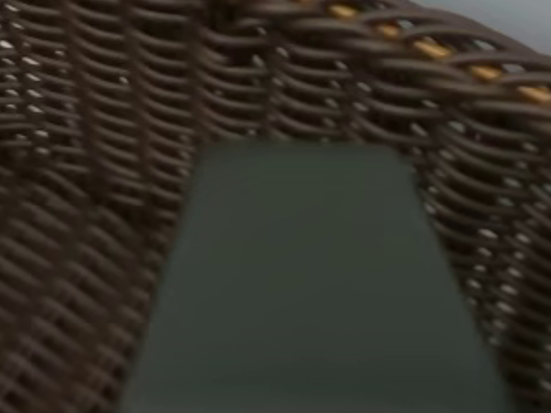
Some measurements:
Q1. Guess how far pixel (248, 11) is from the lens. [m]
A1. 0.241 meters

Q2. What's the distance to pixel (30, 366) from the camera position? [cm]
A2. 29.2 centimeters

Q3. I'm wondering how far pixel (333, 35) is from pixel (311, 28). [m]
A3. 0.005 meters

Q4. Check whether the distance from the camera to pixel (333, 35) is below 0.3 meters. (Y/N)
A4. Y

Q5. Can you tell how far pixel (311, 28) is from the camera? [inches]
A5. 9.2 inches

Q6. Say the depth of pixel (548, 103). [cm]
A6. 21.7 centimeters

